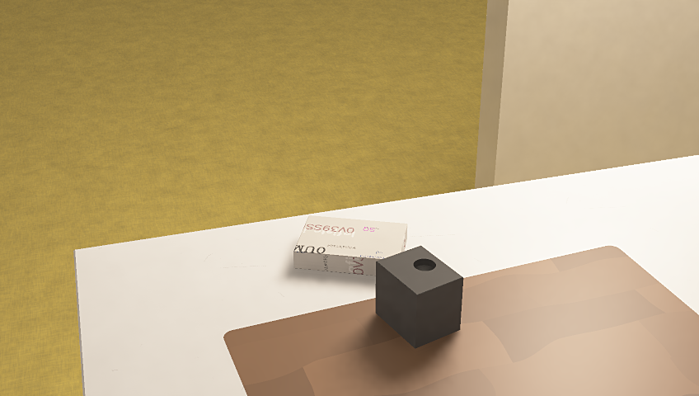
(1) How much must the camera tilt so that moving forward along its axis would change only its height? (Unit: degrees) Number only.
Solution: 61
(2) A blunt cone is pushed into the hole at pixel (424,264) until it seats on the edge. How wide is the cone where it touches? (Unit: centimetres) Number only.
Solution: 2.1
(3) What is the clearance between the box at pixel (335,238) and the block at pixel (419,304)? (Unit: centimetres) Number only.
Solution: 3.8
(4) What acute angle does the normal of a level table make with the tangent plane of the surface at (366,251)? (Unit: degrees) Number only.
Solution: 90
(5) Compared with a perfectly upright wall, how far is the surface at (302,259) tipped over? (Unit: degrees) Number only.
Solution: 0
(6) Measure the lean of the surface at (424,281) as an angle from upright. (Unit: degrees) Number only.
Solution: 90
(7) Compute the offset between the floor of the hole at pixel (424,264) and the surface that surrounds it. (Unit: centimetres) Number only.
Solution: 0.7
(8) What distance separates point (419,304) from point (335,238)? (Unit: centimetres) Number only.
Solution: 18.1
